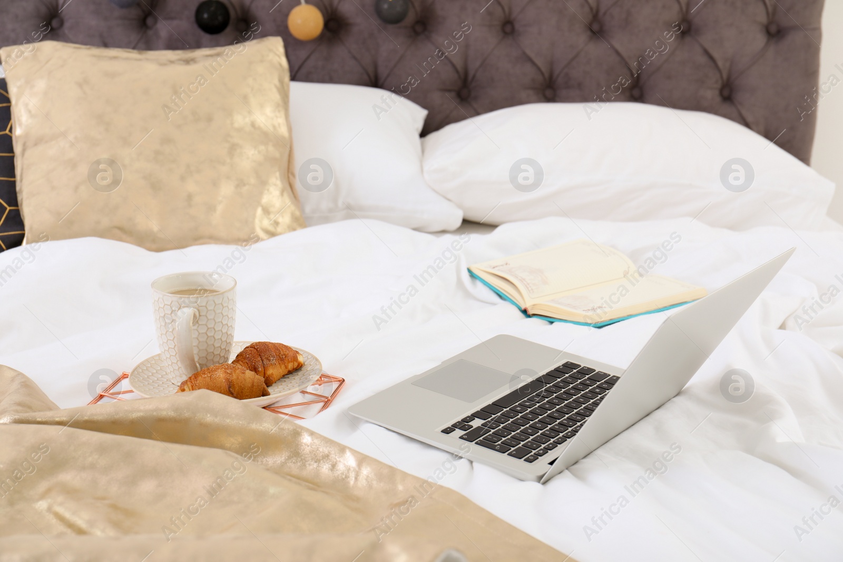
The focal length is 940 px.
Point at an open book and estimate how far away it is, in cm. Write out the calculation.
Pixel: (581, 284)
Opposite edges: (469, 272), (703, 296)
Apparent span = √((703 − 469)² + (296 − 272)²) = 235 px
Physical span ≈ 28.8 cm
Depth = focal length × physical span ÷ apparent span = 940 × 28.8 ÷ 235 = 115.2 cm
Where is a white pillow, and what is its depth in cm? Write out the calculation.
Pixel: (621, 167)
Opposite edges: (425, 153), (830, 184)
Apparent span = √((830 − 425)² + (184 − 153)²) = 406 px
Physical span ≈ 65.4 cm
Depth = focal length × physical span ÷ apparent span = 940 × 65.4 ÷ 406 = 151.4 cm
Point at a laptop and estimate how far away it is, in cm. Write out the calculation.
Pixel: (555, 389)
Opposite edges: (352, 413), (791, 254)
Apparent span = √((791 − 352)² + (413 − 254)²) = 467 px
Physical span ≈ 40.9 cm
Depth = focal length × physical span ÷ apparent span = 940 × 40.9 ÷ 467 = 82.3 cm
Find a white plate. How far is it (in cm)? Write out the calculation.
Pixel: (284, 387)
Opposite edges: (129, 378), (321, 373)
Apparent span = √((321 − 129)² + (378 − 373)²) = 192 px
Physical span ≈ 17.8 cm
Depth = focal length × physical span ÷ apparent span = 940 × 17.8 ÷ 192 = 87.1 cm
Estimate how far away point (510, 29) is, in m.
1.776
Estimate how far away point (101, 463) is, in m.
0.703
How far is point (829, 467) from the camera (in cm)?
74.2
